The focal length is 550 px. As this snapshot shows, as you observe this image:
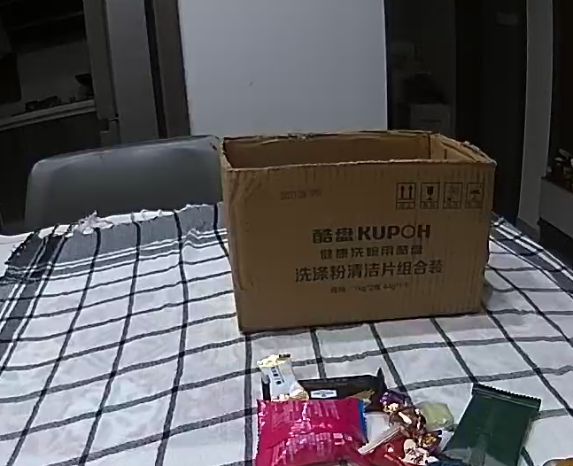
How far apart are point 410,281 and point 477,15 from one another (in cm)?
326.5

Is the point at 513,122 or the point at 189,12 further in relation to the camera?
the point at 513,122

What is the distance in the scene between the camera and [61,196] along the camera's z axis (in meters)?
0.90

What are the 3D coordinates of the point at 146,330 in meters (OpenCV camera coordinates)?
(-0.131, 0.089, 0.492)

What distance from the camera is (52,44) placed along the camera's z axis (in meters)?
3.47

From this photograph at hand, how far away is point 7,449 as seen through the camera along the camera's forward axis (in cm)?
33.5

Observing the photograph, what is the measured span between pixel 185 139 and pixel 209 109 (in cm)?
65.9

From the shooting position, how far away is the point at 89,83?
3581 mm

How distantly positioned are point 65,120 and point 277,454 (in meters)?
3.42

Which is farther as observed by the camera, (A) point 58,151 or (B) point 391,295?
(A) point 58,151

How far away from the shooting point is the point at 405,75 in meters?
3.76

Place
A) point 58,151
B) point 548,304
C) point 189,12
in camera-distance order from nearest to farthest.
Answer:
point 548,304, point 189,12, point 58,151

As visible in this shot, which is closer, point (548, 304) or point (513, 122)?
point (548, 304)

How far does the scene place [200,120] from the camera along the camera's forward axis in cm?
158.1

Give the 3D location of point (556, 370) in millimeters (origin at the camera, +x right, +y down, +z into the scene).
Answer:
(226, 102, 402)

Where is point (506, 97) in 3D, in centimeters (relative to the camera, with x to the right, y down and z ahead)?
(125.5, -85.0, 294.5)

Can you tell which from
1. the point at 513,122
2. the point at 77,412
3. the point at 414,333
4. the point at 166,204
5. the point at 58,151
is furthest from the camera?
the point at 58,151

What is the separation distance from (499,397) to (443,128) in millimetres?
3562

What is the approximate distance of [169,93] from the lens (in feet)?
5.08

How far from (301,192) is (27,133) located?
3.38 metres

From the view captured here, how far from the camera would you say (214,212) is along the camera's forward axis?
33.46 inches

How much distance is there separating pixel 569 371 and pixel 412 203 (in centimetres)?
19.2

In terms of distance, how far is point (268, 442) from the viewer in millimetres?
319
